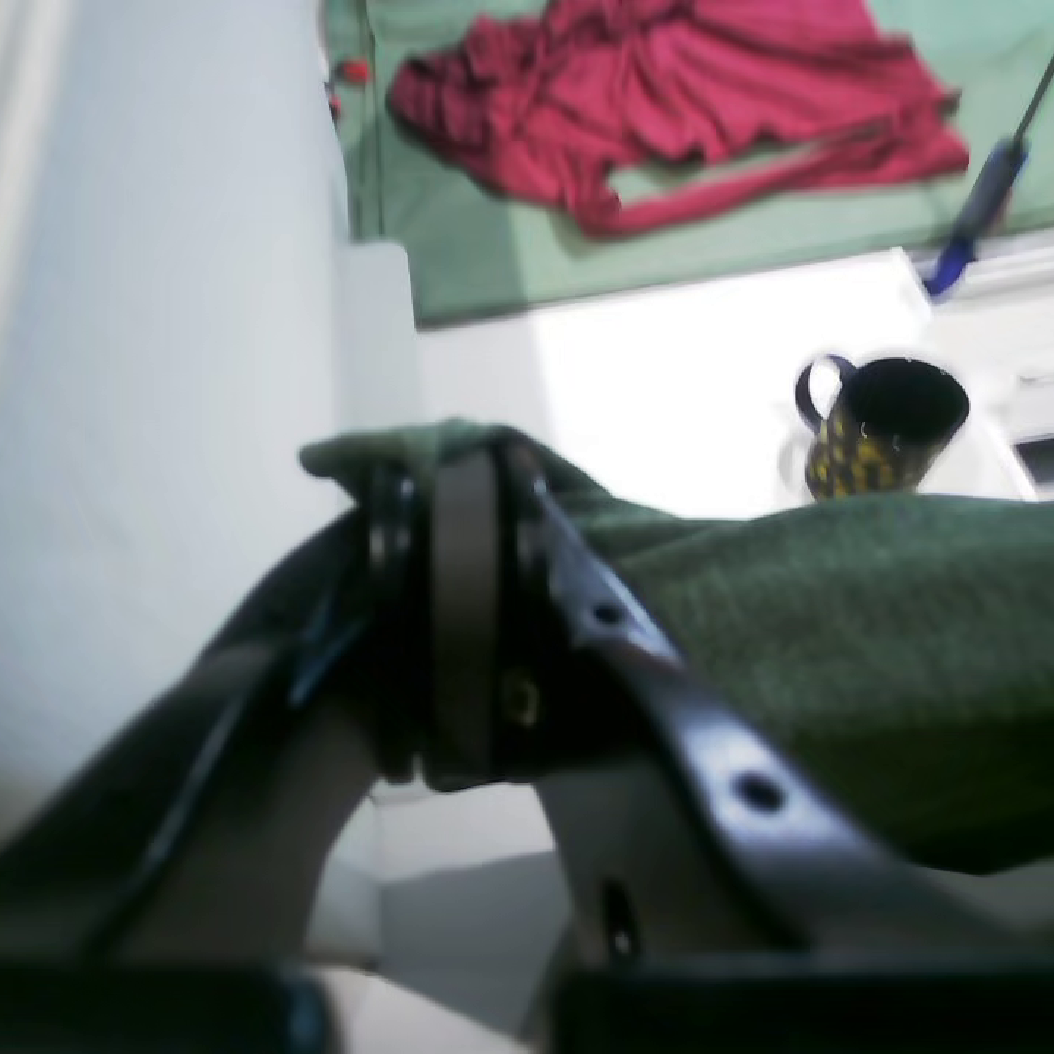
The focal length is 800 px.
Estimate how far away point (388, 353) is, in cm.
70.9
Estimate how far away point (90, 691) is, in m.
0.179
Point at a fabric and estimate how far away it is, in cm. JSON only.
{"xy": [606, 85], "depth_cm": 84.8}
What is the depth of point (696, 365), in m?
0.694
